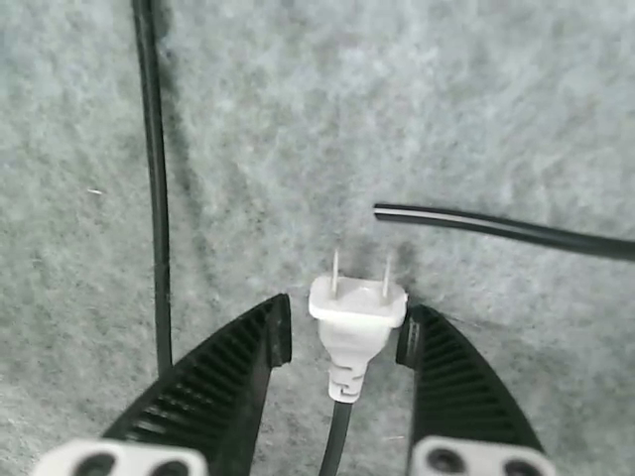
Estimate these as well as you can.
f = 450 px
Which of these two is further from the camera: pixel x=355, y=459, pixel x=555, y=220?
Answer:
pixel x=355, y=459
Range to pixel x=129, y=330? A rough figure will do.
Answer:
about 0.15 m
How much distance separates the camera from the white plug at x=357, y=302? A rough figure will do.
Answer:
about 0.11 m
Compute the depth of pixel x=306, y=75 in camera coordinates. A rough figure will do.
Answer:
about 0.10 m
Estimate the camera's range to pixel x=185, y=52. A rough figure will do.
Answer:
about 0.10 m
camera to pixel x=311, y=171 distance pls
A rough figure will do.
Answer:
about 0.11 m
